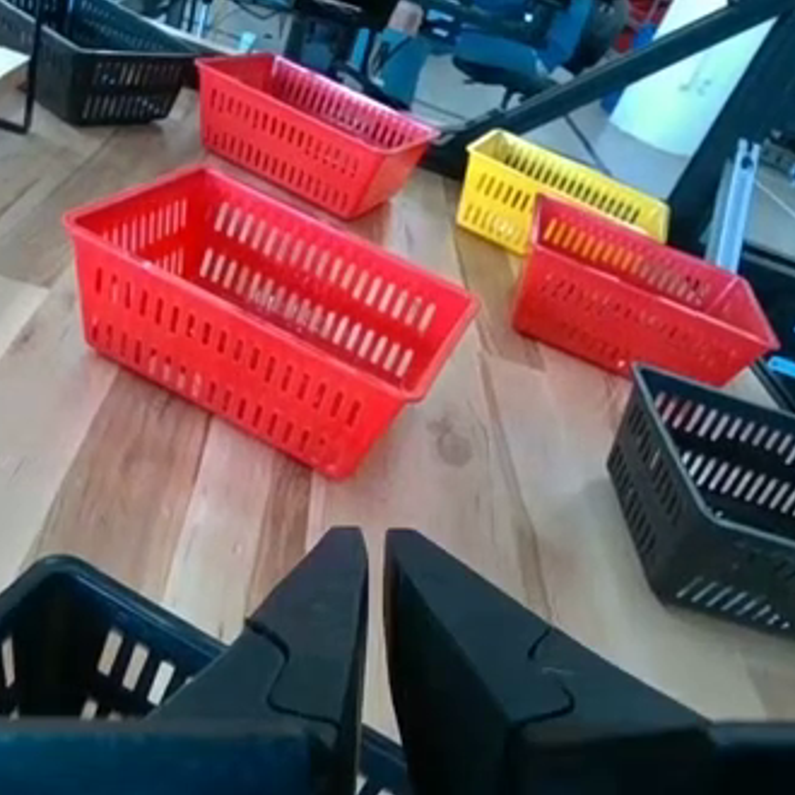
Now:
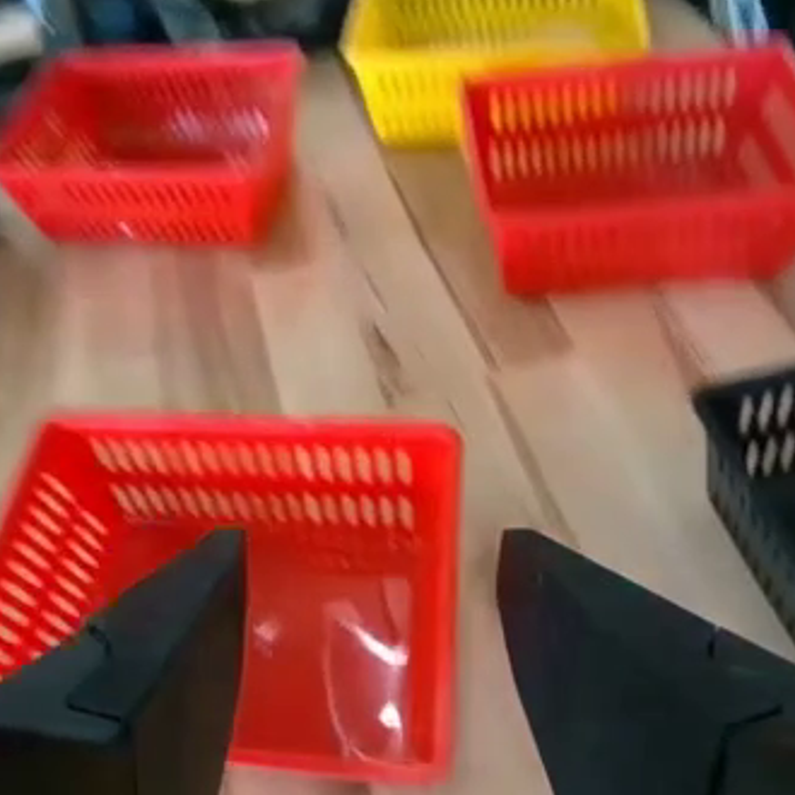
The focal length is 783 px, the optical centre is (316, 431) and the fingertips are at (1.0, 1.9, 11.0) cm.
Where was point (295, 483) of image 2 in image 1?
[342, 299]
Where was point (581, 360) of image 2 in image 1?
[548, 377]
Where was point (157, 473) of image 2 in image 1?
[248, 247]
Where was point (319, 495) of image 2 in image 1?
[352, 318]
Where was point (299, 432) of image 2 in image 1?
[373, 259]
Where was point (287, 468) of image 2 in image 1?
[345, 286]
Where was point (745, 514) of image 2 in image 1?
[639, 454]
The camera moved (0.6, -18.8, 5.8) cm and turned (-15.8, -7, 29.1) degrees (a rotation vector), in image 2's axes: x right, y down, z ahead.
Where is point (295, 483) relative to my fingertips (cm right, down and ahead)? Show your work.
Same point in image 1: (342, 299)
Lens distortion: small
Corrected for the turn = (342, 299) rotated by (15.8, 7, -29.1) degrees = (310, 47)
Parallax in y = 47 - 483 = -436 px
Pixels from centre = 47 - 431 = -384 px
Depth = (focal length * move down - pixels from centre * move ahead) / parallax = (783 * (-18.8) - (-384) * 5.8) / (-436) = (-14720.4 - (-2227.2)) / (-436) = -12493.2 / (-436) = 28.7 cm
Right of the camera = (x - centre x) * depth / focal length = (295 - 316) * 28.7 / 783 = -0.8 cm
Down from the camera = (y - centre y) * depth / focal length = (483 - 431) * 28.7 / 783 = 1.9 cm
From the fingertips = (right, down, depth) - fingertips = (-0.8, 1.9, 28.7) - (1.0, 1.9, 11.0) = (-1.8, 0.0, 17.7) cm
Would closing now pinch that exact spot? no
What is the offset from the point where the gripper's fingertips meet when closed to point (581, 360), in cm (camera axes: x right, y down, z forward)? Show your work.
Same point in image 1: (548, 377)
Lens distortion: small
Corrected for the turn = (548, 377) rotated by (15.8, 7, -29.1) degrees = (555, 2)
Parallax in y = 2 - 360 = -358 px
Pixels from centre = 2 - 431 = -429 px
Depth = (focal length * move down - pixels from centre * move ahead) / parallax = (783 * (-18.8) - (-429) * 5.8) / (-358) = (-14720.4 - (-2488.2)) / (-358) = -12232.2 / (-358) = 34.2 cm
Right of the camera = (x - centre x) * depth / focal length = (581 - 316) * 34.2 / 783 = 11.6 cm
Down from the camera = (y - centre y) * depth / focal length = (360 - 431) * 34.2 / 783 = -3.1 cm
From the fingertips = (right, down, depth) - fingertips = (11.6, -3.1, 34.2) - (1.0, 1.9, 11.0) = (10.6, -5.0, 23.2) cm
Would closing now pinch that exact spot? no
